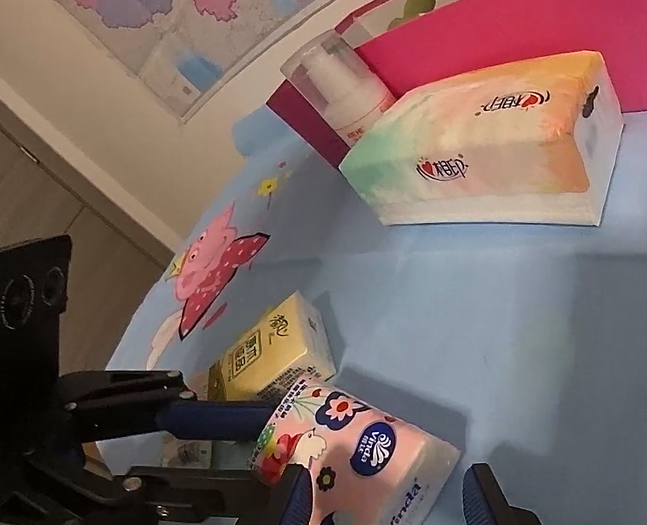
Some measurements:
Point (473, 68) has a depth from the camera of 22 cm.
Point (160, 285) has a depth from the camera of 54 cm.
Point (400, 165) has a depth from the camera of 19 cm.
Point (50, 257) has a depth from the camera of 16 cm.
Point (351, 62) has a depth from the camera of 24 cm.
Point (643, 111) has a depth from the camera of 18 cm.
